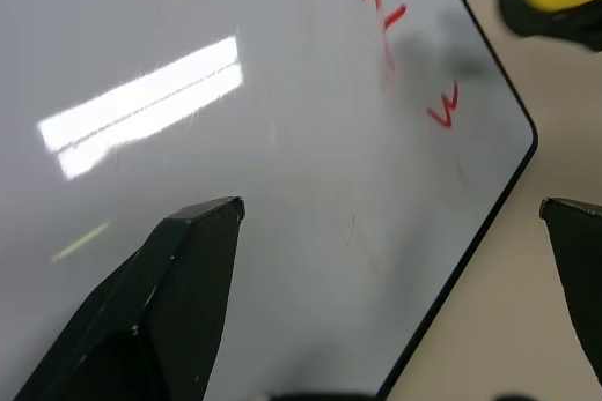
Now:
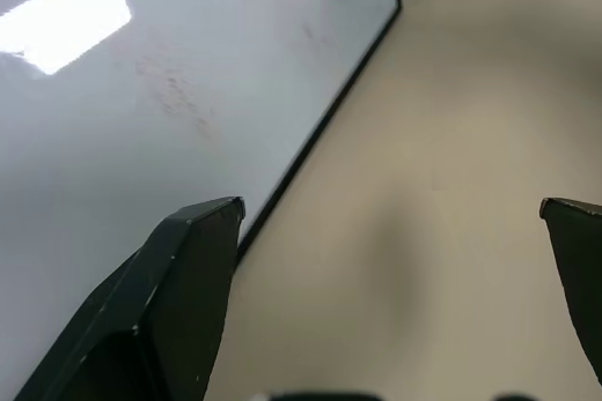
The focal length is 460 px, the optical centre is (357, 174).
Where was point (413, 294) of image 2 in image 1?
out of view
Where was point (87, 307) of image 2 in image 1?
on the gripper
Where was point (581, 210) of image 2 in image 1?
on the gripper
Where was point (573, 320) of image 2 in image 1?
on the gripper
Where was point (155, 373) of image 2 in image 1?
on the gripper
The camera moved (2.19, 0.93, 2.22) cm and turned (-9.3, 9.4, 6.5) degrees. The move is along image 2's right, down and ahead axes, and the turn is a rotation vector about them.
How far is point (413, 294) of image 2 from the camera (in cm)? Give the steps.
Same point in image 1: out of view, so can't triangulate
Depth ≈ 15.9 cm
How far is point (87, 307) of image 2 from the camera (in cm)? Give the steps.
Same point in image 1: it moves with the camera, so can't triangulate
Depth ≈ 6.2 cm
